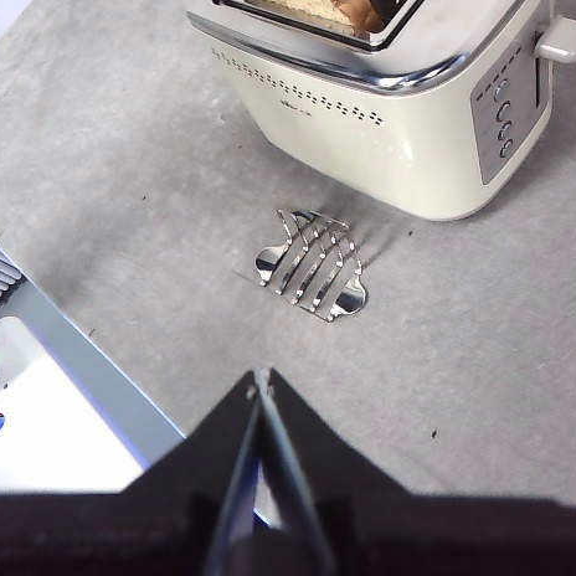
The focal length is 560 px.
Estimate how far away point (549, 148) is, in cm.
44.6
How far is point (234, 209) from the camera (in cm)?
55.0
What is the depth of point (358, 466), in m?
0.087
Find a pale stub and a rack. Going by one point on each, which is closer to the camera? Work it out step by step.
Pale stub: at (565, 39), depth ~ 33.0 cm
Rack: at (313, 266), depth ~ 48.7 cm
Comparison: 33.0 < 48.7
Closer to the camera: pale stub
